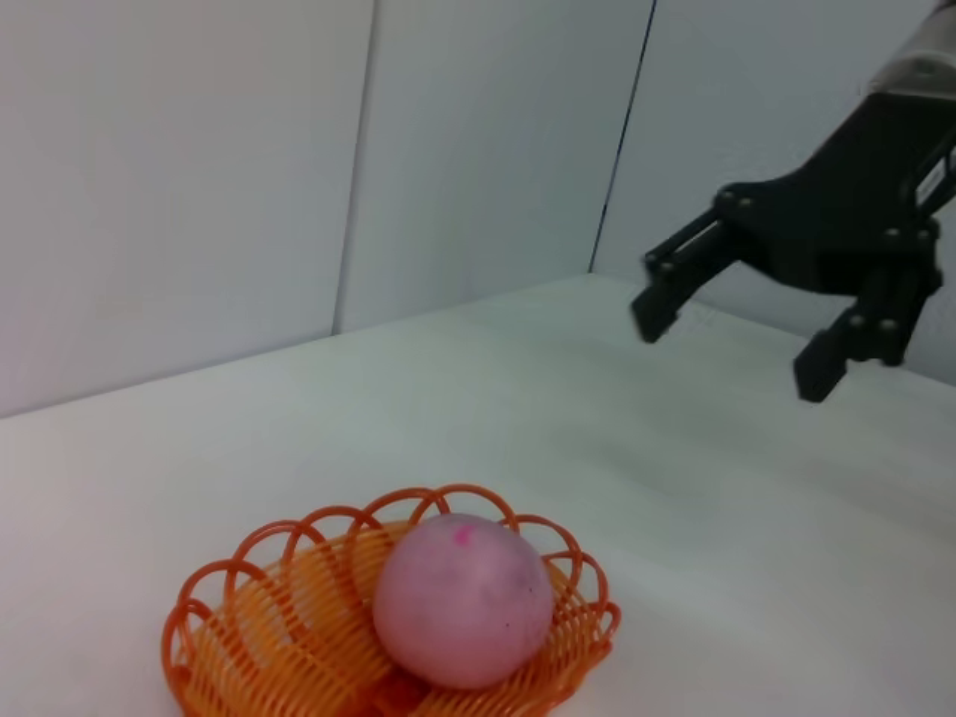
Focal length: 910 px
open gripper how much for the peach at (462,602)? about 6.2 centimetres
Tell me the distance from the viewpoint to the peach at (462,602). about 30.4 centimetres
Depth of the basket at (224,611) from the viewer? about 30.1 centimetres
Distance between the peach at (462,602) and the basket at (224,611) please about 7.8 centimetres
